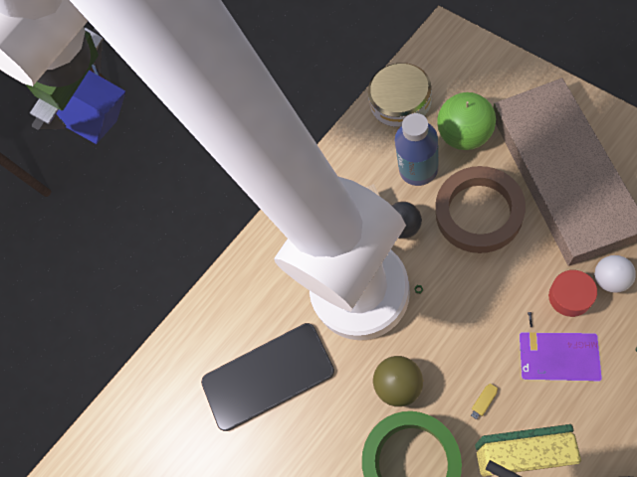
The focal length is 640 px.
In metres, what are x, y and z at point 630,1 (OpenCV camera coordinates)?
(0.945, -0.719, 1.911)

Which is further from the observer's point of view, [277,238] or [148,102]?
[148,102]

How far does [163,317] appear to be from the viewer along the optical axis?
181.9 centimetres

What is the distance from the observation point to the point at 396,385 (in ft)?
2.26

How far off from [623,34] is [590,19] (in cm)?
10.7

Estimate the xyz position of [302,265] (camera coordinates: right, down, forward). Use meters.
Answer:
(-0.015, 0.025, 0.582)

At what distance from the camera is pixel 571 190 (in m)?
0.75

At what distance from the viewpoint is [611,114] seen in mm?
817

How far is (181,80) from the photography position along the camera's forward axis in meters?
0.39

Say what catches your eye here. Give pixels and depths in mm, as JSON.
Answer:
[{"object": "box", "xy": [568, 173], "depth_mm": 762}, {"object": "cylinder", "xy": [572, 293], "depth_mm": 717}, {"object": "plug", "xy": [484, 400], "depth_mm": 713}]

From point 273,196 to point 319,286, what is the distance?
0.14 meters

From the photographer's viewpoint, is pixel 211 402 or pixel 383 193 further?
pixel 383 193

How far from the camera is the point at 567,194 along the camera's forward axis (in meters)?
0.75

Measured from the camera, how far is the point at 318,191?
20.23 inches

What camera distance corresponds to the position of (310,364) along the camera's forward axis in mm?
764

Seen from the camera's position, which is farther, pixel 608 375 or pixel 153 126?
pixel 153 126

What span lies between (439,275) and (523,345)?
12.7 cm

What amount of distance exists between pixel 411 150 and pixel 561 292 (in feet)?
0.78
